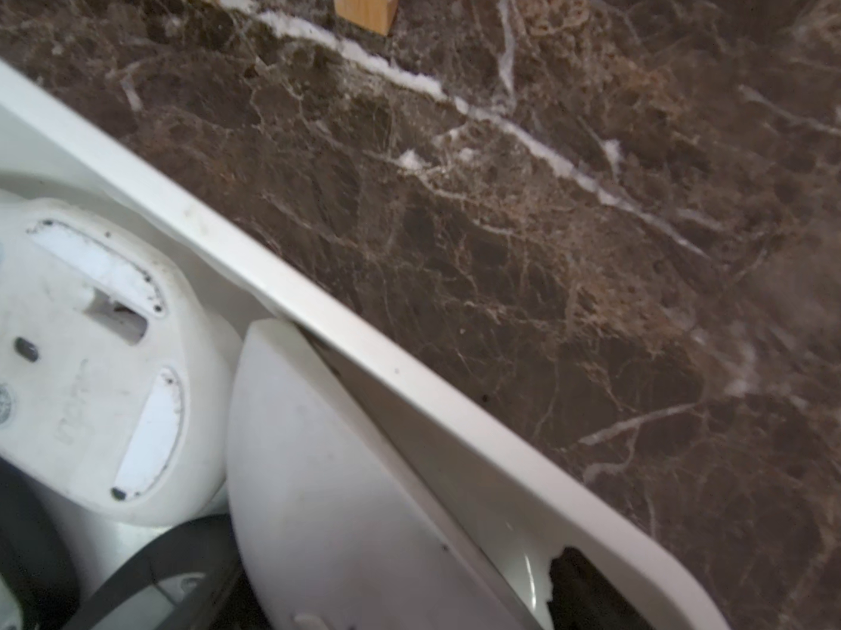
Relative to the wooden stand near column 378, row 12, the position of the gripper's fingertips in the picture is lower.
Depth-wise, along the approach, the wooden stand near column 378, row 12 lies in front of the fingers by 3.9 in.
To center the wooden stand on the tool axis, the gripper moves 0.3 in left and 4.7 in up.
